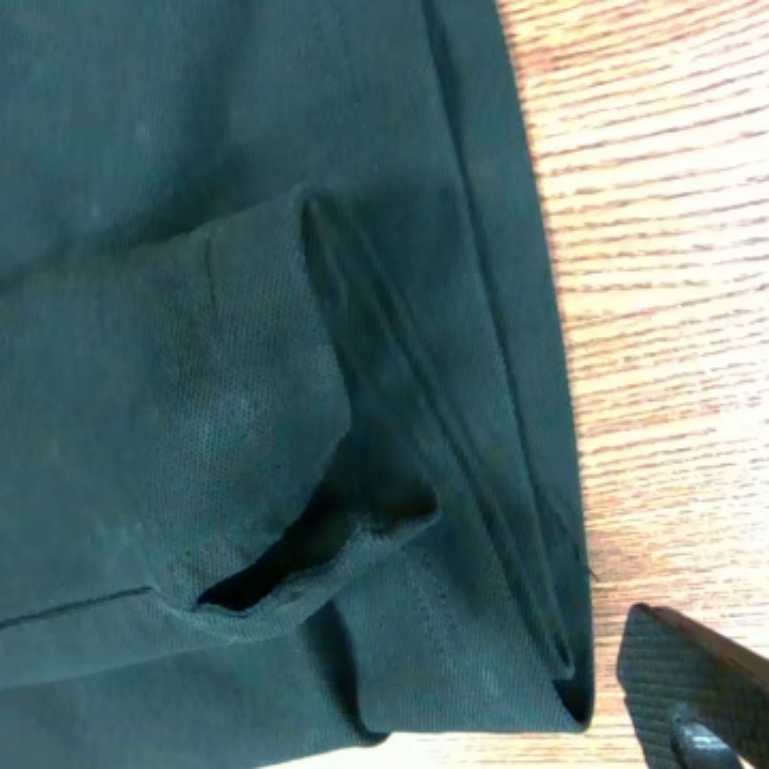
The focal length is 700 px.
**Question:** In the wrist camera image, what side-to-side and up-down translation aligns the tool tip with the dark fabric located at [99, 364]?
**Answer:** Left: 1.9 inches and up: 0.3 inches

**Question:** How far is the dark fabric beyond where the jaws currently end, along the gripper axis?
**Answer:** 3.1 inches

